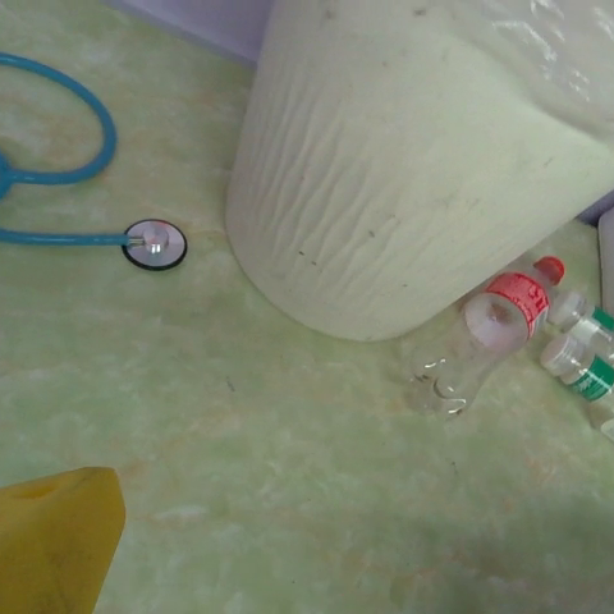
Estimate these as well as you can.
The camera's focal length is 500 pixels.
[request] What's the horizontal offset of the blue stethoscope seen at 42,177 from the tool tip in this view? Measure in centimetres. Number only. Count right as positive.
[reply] -23.6
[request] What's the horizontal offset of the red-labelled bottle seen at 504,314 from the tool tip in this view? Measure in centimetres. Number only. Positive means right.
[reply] 11.6
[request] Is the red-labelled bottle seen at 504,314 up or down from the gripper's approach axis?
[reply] down
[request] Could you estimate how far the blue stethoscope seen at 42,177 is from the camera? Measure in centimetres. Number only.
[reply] 35.5
